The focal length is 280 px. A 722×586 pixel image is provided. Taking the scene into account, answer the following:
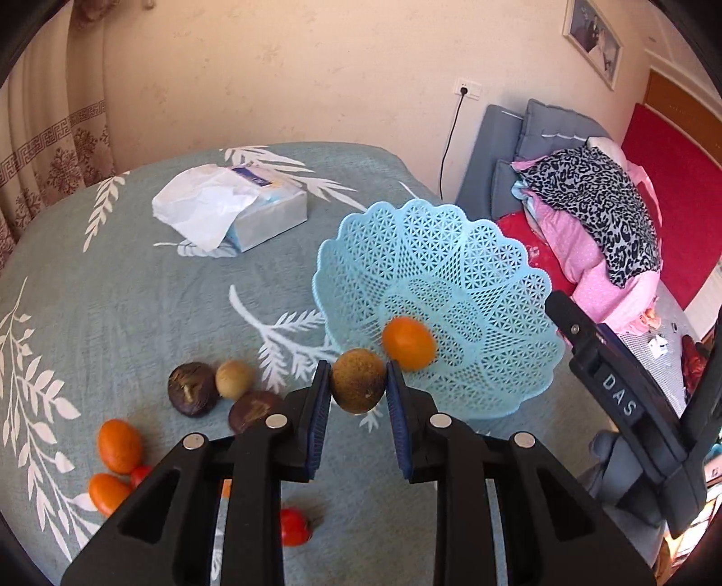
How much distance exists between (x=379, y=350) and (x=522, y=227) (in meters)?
1.323

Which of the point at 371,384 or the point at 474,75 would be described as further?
the point at 474,75

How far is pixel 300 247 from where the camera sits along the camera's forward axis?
0.931 feet

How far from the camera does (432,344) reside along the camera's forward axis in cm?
19.8

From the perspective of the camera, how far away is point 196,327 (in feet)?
0.676

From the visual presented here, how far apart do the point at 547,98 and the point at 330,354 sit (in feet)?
6.603

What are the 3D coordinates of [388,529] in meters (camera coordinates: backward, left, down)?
(-0.133, -0.020, 0.151)

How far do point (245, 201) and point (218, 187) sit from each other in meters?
0.037

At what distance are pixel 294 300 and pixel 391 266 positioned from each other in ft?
0.329

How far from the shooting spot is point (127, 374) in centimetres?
16.4

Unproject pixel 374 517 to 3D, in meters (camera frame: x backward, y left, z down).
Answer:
(-0.138, -0.011, 0.142)

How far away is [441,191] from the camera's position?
54.73 inches

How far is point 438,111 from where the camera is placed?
105.4 centimetres

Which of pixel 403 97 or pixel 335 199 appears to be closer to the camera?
pixel 335 199

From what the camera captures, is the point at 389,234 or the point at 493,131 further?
the point at 493,131

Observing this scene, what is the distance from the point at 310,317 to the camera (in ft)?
0.767

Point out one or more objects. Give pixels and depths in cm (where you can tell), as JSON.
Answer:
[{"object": "brown round fruit", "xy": [358, 381], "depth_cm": 10.8}, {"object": "small tan fruit", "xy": [233, 380], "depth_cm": 16.7}, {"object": "red tomato", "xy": [294, 526], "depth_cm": 11.4}, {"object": "grey-green leaf-print bedcover", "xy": [113, 288]}, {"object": "tissue box", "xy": [235, 209], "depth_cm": 23.2}, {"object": "light blue lattice basket", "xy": [478, 252], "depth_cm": 27.4}]

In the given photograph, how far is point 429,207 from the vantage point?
0.270m
